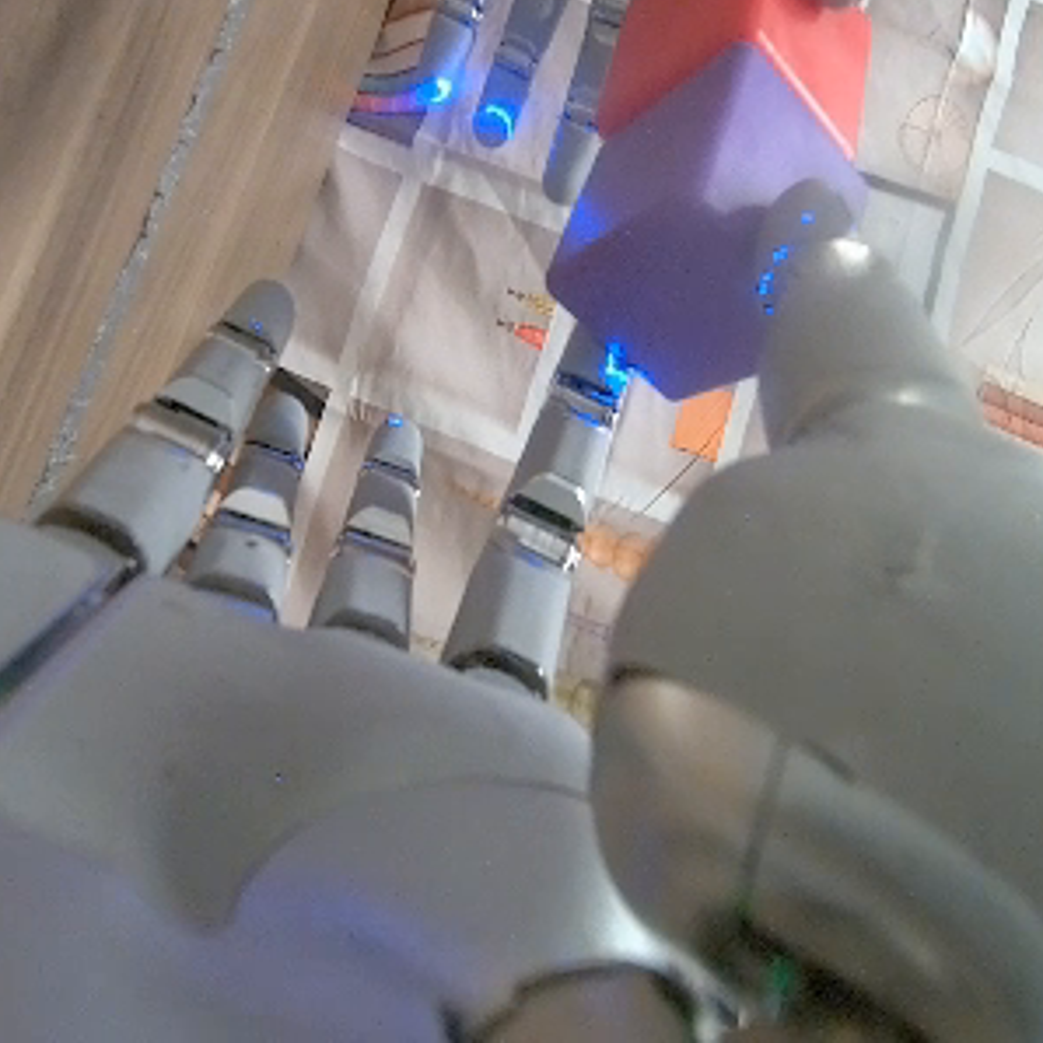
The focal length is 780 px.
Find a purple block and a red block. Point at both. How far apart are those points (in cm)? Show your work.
Purple block: at (656, 267), depth: about 13.4 cm
Red block: at (743, 5), depth: about 13.5 cm
Gap in the image plane: about 4.5 cm
Depth gap = 13.5 - 13.4 = 0.1 cm
Straight-line distance = sqrt(gap in the image plane^2 + depth gap^2) = sqrt(4.5^2 + 0.1^2) = 4.5 cm
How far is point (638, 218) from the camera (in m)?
0.129
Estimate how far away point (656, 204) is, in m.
0.126
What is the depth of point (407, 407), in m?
0.603
